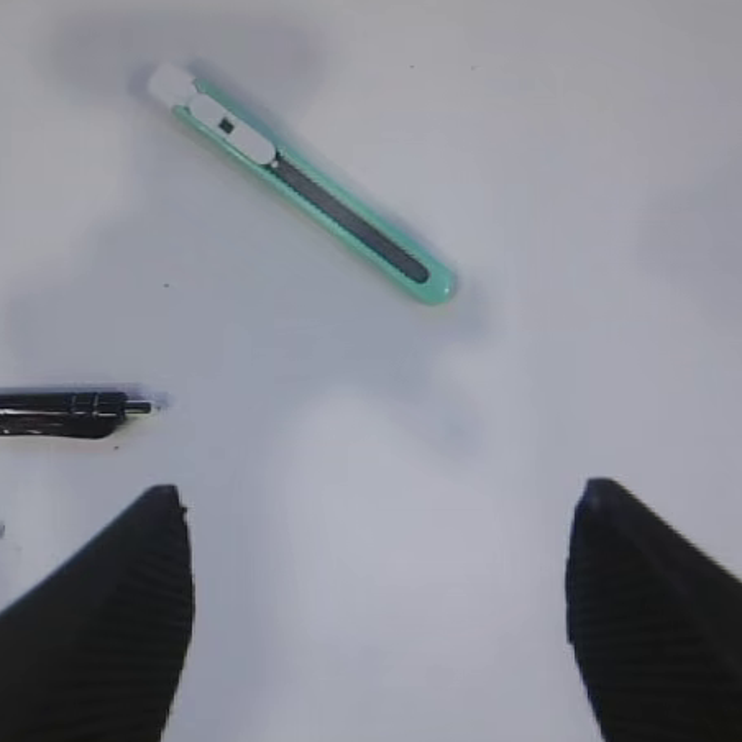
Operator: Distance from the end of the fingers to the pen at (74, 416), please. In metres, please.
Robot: 0.185 metres
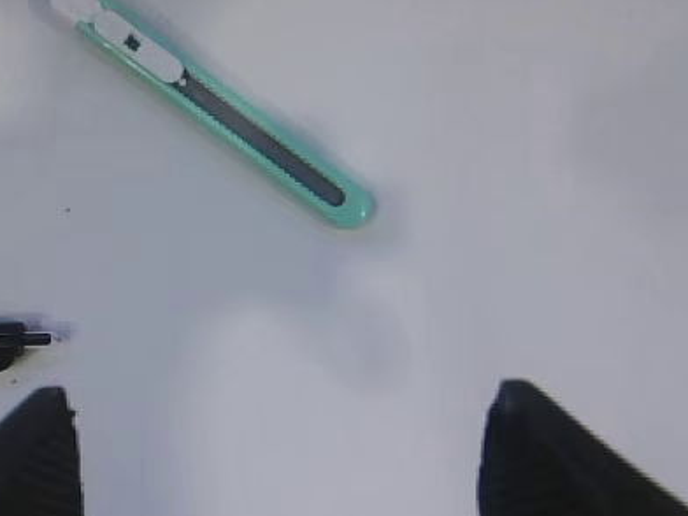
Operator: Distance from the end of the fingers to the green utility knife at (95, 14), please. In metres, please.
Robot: 0.200 metres
